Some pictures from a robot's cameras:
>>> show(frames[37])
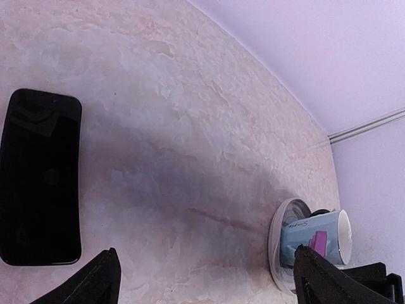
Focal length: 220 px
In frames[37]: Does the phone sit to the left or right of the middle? left
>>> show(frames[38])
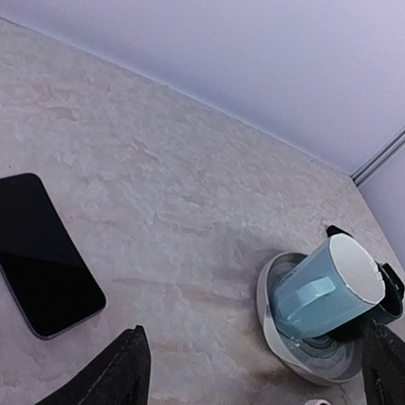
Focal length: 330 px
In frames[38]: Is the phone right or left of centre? left
